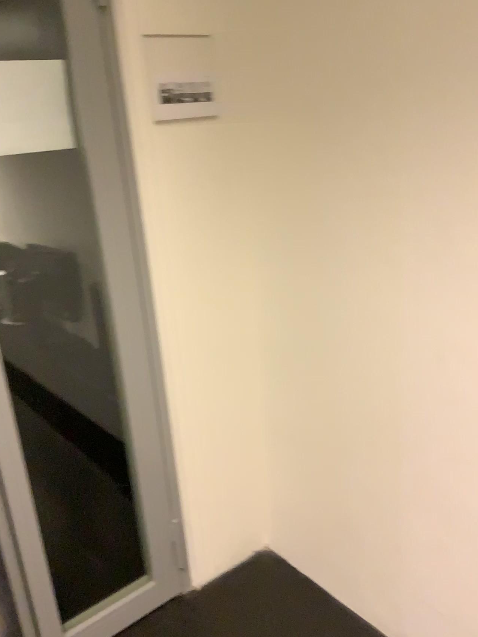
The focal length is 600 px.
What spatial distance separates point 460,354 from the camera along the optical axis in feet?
4.41

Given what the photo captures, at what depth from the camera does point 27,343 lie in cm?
363

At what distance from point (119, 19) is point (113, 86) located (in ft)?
0.53

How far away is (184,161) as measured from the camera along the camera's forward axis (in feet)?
5.54

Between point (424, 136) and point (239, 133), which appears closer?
point (424, 136)

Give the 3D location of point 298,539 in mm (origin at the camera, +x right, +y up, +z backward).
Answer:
(197, -728, -2003)

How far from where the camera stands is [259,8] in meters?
1.50

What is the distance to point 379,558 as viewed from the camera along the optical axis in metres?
1.72

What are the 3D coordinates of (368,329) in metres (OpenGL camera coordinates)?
(0.33, -0.03, -1.51)

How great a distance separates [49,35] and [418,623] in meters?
2.49

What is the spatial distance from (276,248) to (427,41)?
700mm

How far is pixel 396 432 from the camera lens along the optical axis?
5.05 ft

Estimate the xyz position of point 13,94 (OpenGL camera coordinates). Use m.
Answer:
(-0.54, 0.54, -1.41)

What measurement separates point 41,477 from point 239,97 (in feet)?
6.45

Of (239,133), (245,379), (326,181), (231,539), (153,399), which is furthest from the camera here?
(231,539)

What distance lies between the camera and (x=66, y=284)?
2.80m

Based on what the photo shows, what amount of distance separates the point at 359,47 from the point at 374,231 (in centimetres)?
41

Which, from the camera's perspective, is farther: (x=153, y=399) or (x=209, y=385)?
(x=209, y=385)

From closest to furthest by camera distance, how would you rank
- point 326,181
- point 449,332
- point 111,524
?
1. point 449,332
2. point 326,181
3. point 111,524

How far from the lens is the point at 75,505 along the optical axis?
2526 mm

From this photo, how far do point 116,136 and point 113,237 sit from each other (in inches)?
10.4

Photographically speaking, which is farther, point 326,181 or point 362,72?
point 326,181

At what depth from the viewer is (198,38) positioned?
5.17 ft
